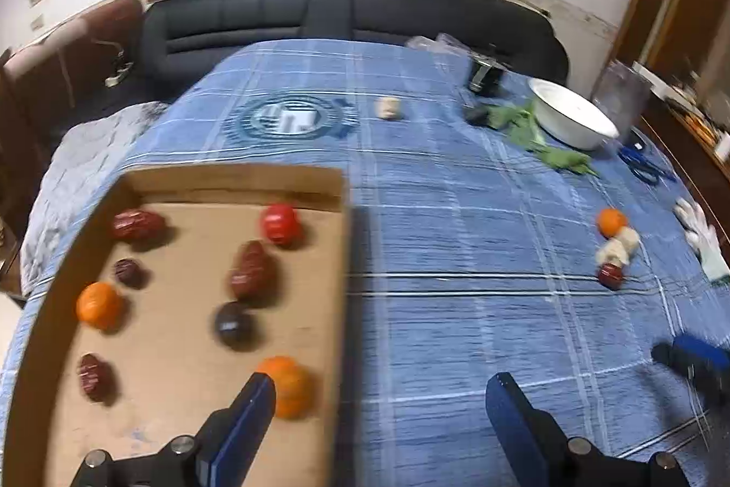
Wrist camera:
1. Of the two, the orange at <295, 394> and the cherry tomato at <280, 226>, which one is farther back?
From the camera's viewpoint, the farther of the orange at <295, 394> and the cherry tomato at <280, 226> is the cherry tomato.
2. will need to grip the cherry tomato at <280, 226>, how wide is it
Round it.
The span of the cherry tomato at <280, 226> from edge to edge is 1 in.
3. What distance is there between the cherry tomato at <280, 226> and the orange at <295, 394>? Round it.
From the cherry tomato at <280, 226> to the orange at <295, 394> it is 4 in.
